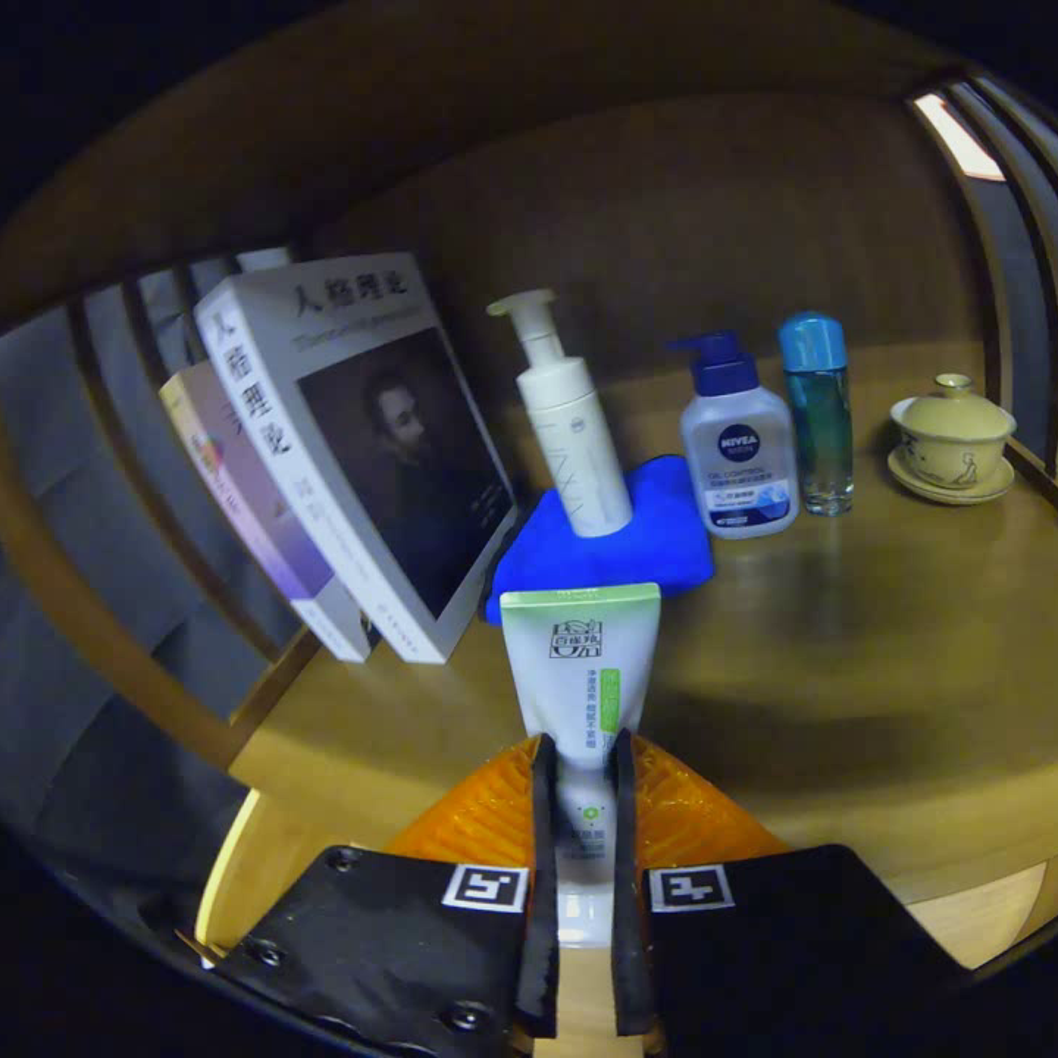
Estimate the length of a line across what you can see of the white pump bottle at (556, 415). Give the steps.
Physical size ~ 4.3 cm
Edge pixels: (531, 425), (599, 400)
Size in pixels = sqrt((599 - 531)**2 + (425 - 400)**2) = 72 px
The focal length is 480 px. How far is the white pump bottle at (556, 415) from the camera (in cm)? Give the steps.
Distance = focal length * physical size / size in pixels = 480 * 4.3 / 72 = 28.7 cm
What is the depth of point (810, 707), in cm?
17.6
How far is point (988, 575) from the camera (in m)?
0.193
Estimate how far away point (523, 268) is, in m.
0.298
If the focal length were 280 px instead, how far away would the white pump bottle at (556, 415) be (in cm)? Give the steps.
Distance = focal length * physical size / size in pixels = 280 * 4.3 / 72 = 16.7 cm
